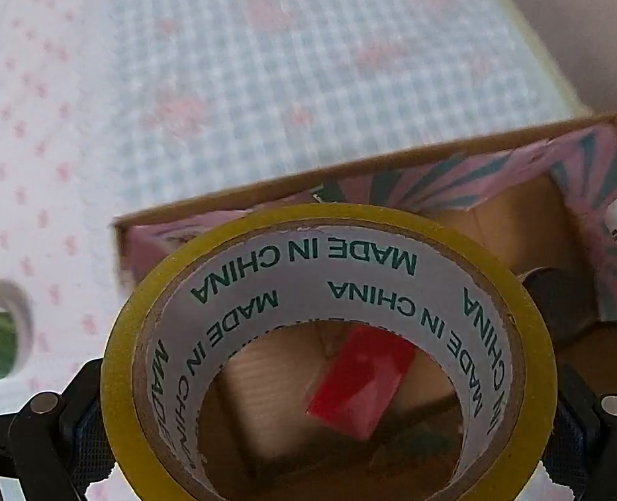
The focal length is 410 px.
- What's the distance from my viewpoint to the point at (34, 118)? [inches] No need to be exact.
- Close to 11 inches.
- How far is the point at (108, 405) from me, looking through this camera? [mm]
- That's 73 millimeters.
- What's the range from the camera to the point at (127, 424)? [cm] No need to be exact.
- The depth is 7 centimeters.
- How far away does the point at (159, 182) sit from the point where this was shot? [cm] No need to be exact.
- The depth is 27 centimeters.
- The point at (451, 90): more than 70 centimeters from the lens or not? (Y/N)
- N.
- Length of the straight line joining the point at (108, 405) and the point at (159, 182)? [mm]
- They're about 223 millimeters apart.
